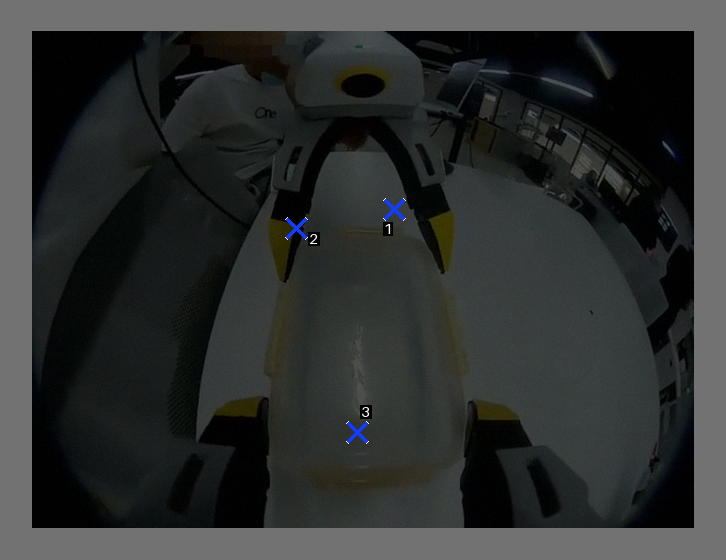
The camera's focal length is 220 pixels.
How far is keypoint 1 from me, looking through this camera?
326 mm
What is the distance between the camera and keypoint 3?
135 mm
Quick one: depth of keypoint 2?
144 mm
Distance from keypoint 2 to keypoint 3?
153 mm
